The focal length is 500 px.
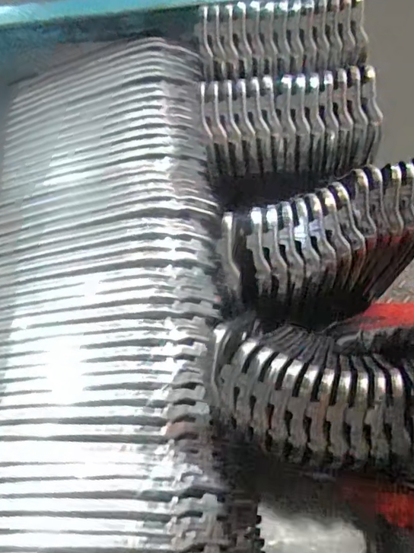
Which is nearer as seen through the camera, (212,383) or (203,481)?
(212,383)

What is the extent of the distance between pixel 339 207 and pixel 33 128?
445mm

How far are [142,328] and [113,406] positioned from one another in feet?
0.253

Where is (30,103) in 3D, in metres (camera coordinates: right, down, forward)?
(-0.250, -0.245, 0.696)

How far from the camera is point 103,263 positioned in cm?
55.4

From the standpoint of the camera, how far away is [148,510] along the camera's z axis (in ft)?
1.489

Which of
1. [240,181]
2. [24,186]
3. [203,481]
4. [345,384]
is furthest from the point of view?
[24,186]

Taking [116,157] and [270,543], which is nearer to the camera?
[116,157]

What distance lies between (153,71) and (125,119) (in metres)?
0.081

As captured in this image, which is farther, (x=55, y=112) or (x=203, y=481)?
(x=55, y=112)

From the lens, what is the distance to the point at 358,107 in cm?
51.0

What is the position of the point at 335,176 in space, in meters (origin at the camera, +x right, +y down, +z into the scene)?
(0.146, -0.115, 0.559)

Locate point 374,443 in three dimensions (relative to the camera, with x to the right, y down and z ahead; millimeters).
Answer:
(130, 128, 400)

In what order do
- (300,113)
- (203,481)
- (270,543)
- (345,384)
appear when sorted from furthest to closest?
(270,543) > (300,113) > (203,481) > (345,384)

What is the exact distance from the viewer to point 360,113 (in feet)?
1.680

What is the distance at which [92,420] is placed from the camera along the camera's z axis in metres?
0.496

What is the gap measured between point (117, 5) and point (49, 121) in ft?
0.580

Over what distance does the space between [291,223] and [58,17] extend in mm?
443

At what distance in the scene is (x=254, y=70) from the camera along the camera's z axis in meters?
0.575

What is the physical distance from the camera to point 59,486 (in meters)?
0.486

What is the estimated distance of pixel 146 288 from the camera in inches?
20.77

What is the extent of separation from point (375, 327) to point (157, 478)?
0.769 feet

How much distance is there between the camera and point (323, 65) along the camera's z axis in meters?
0.586
